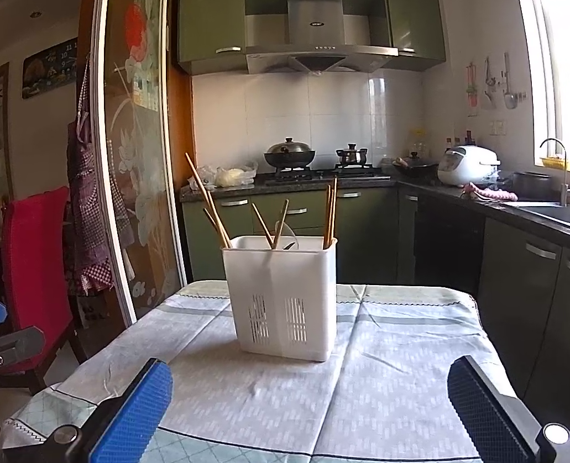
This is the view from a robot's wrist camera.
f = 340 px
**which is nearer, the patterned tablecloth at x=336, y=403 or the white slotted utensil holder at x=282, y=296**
Closer: the patterned tablecloth

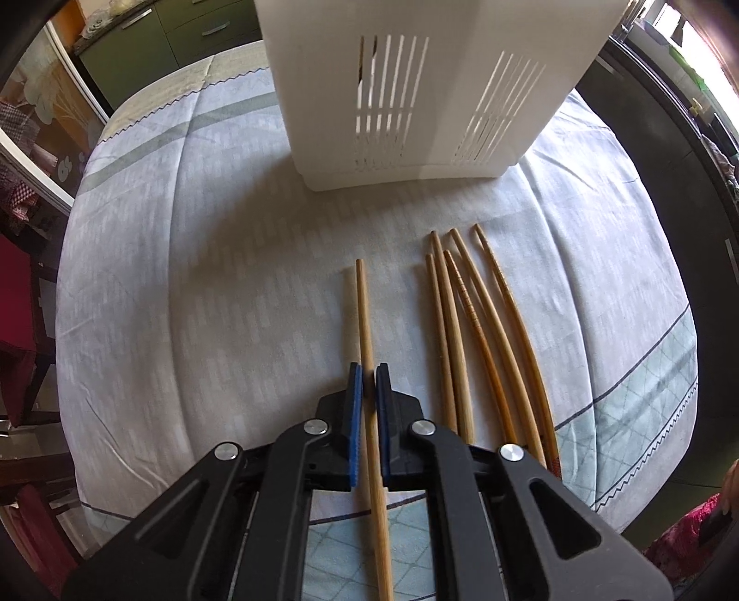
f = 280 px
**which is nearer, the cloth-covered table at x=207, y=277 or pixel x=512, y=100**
Closer: pixel x=512, y=100

